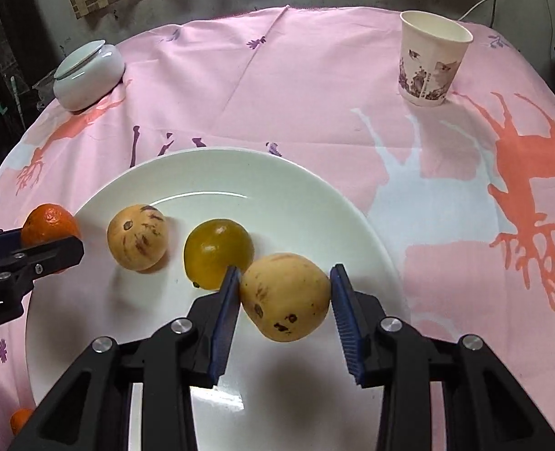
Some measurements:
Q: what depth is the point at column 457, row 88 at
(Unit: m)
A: Roughly 0.235 m.
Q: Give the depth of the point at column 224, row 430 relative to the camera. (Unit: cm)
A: I'd estimate 12.6 cm.
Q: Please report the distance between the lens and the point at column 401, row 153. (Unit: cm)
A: It's roughly 20.6 cm from the lens.
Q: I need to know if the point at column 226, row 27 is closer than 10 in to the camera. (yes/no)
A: No
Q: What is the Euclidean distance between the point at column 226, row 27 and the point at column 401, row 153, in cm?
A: roughly 38.6 cm
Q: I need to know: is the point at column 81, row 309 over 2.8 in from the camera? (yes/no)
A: Yes
